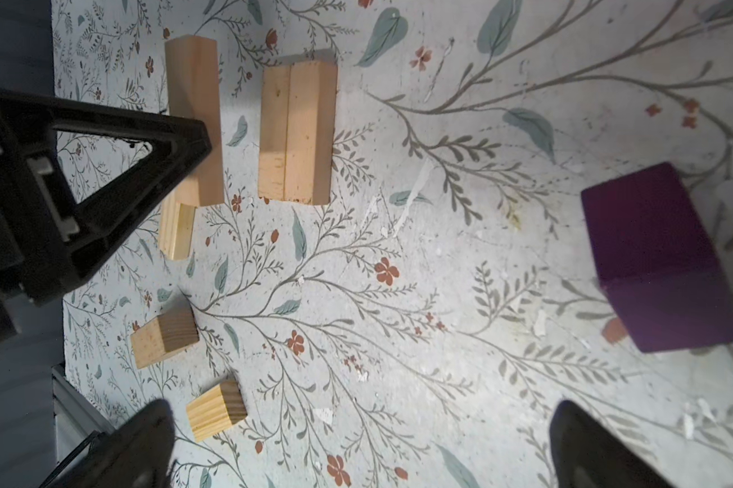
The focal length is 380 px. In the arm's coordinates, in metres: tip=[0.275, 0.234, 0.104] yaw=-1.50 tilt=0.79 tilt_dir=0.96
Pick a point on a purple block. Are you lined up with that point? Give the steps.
Purple block: at (657, 263)
Spot straight below the gripper: (489, 324)
Error right in the image ~ 0.060 m
Error up in the image ~ 0.034 m
Image right, in the arm's axes = (cos(yaw), sin(yaw)) = (cos(-1.50), sin(-1.50)) = (0.071, -0.997)
Image up, in the arm's axes = (-sin(yaw), cos(yaw)) = (0.997, 0.071)
Move = error right * image right + error up * image up = 0.060 * (0.071, -0.997) + 0.034 * (0.997, 0.071) = (0.038, -0.057) m
New position = tip + move = (0.275, 0.234) + (0.038, -0.057) = (0.313, 0.177) m
Length of the move = sqrt(0.038**2 + (-0.057)**2) = 0.069 m
Lined up (within 0.02 m)? 0.069 >= 0.02, so no
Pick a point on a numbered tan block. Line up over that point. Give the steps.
Numbered tan block: at (166, 336)
Spot straight below the gripper: (489, 324)
Error right in the image ~ -0.252 m
Error up in the image ~ -0.048 m
Image right, in the arm's axes = (cos(yaw), sin(yaw)) = (cos(-1.50), sin(-1.50)) = (0.071, -0.997)
Image up, in the arm's axes = (-sin(yaw), cos(yaw)) = (0.997, 0.071)
Move = error right * image right + error up * image up = -0.252 * (0.071, -0.997) + (-0.048) * (0.997, 0.071) = (-0.066, 0.248) m
New position = tip + move = (0.275, 0.234) + (-0.066, 0.248) = (0.209, 0.482) m
Length of the move = sqrt((-0.066)**2 + 0.248**2) = 0.257 m
Lined up before moving (within 0.02 m)? 0.257 >= 0.02, so no
